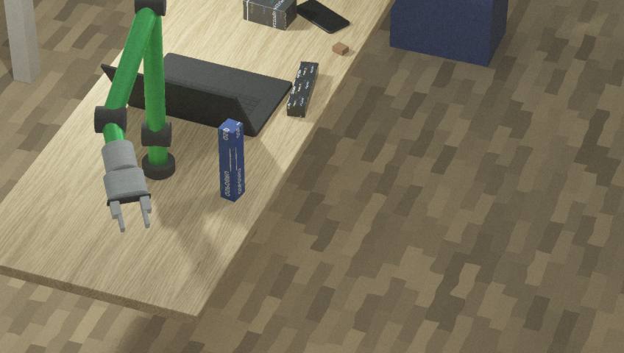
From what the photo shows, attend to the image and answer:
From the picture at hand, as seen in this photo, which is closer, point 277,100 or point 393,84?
point 277,100

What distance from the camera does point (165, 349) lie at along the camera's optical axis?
4891 mm

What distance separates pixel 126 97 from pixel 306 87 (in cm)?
65.7

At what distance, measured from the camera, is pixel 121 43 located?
603.4 centimetres

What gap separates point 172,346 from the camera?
16.083 ft

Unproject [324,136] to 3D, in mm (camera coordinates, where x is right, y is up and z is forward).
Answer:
(40, 126, 5637)

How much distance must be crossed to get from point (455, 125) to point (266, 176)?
1.464 metres

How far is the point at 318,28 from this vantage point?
15.881ft

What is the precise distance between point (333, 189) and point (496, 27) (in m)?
0.898

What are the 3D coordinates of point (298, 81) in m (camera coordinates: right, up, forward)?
(-0.035, 0.241, 4.588)

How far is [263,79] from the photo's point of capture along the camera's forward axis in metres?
4.637

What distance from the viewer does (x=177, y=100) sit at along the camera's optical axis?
440.1cm

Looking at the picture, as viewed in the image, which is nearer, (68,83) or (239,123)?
(239,123)

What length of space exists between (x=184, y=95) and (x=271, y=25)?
1.856ft

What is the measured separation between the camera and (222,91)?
459.2 centimetres

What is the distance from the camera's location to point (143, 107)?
14.892 feet

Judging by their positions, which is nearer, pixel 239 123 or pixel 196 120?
pixel 239 123
